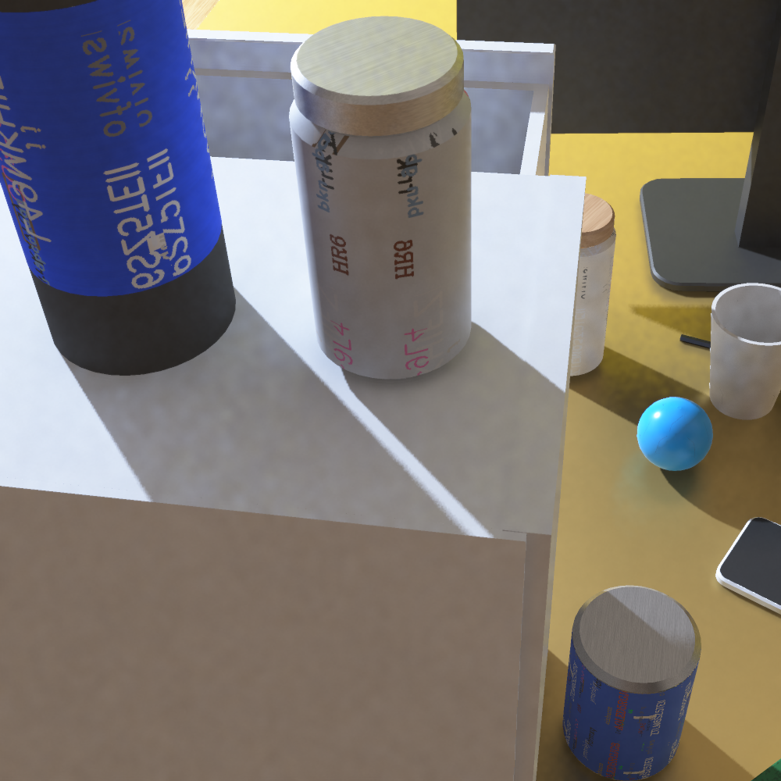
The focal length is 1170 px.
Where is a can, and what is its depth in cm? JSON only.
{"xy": [629, 681], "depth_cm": 65.8}
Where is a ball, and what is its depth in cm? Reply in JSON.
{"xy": [675, 433], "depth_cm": 87.5}
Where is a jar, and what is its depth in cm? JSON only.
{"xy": [385, 193], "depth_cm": 38.1}
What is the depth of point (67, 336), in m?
0.451
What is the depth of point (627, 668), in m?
0.664
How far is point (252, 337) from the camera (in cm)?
46.8
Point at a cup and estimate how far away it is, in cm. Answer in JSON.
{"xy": [741, 360], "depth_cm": 89.8}
